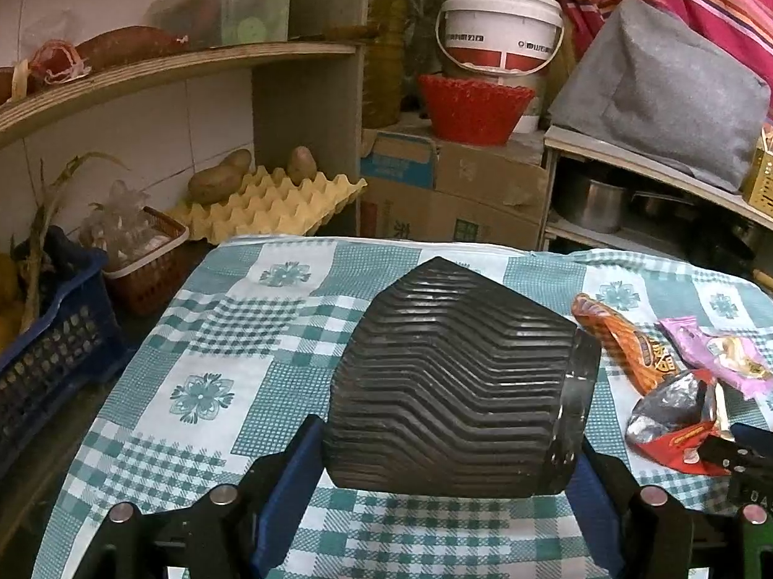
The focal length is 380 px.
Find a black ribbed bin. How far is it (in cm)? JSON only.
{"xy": [456, 388], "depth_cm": 9.9}
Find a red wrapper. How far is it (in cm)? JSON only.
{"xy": [679, 425], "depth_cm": 21.1}
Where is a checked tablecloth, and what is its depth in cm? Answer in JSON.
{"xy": [203, 363], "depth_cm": 24.0}
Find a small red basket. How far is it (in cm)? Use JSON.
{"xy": [147, 264], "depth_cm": 34.1}
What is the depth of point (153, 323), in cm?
36.0
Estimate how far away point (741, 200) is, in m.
0.60
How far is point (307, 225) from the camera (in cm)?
53.1
